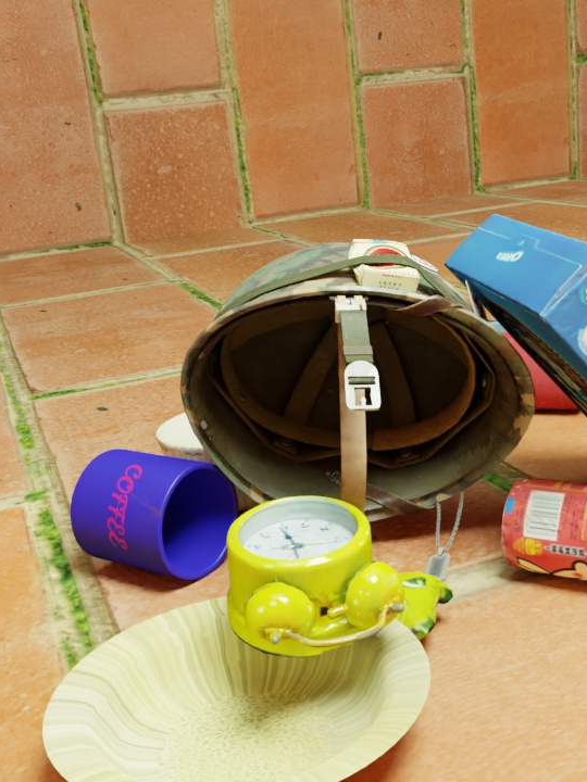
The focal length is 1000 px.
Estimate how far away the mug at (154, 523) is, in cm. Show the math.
Edges: (73, 489), (229, 528)
Real size ≈ 11.3 cm
Apparent size = √((229 − 73)² + (528 − 489)²) = 161 px
Distance = focal length × real size / apparent size = 1000 × 11.3 / 161 = 70.2 cm
